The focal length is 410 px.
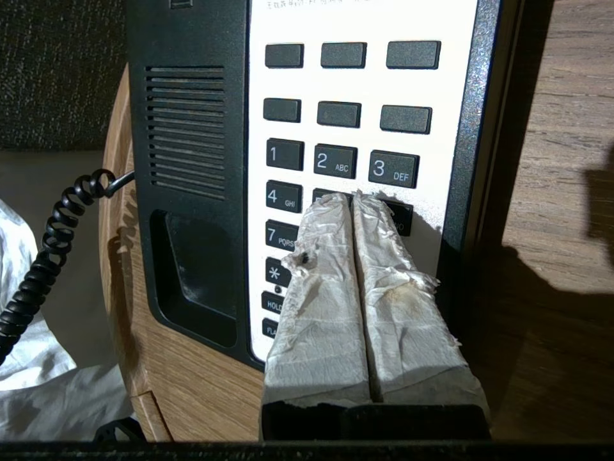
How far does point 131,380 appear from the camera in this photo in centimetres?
27.3

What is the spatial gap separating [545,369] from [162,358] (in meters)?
0.21

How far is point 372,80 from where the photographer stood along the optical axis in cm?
12.0

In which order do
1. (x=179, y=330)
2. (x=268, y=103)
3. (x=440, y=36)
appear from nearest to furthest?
(x=440, y=36) < (x=268, y=103) < (x=179, y=330)

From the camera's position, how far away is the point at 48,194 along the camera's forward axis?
52.7 centimetres

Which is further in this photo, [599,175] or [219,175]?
[219,175]

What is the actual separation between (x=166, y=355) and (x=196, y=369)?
0.03m

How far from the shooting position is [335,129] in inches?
5.10

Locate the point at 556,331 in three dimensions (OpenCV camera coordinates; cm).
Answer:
(8.5, 3.5, 13.7)

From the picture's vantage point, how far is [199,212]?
0.17 metres

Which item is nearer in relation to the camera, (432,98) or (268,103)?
(432,98)

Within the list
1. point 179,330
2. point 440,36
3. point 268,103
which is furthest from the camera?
point 179,330

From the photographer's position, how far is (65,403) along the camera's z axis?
58.4 centimetres

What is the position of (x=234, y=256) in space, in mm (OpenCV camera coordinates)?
(-30, 11, 167)

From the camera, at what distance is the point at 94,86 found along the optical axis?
20.06 inches

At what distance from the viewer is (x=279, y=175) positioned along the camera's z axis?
0.15 metres

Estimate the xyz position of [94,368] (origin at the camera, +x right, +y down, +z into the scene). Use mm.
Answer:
(-319, 207, 615)

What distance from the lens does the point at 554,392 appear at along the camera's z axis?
14.1 centimetres

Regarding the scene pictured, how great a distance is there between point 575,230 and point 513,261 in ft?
0.07

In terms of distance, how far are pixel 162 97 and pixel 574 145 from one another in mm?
152

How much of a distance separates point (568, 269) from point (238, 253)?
0.12m

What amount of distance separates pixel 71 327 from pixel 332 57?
566mm

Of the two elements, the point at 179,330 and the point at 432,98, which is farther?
the point at 179,330
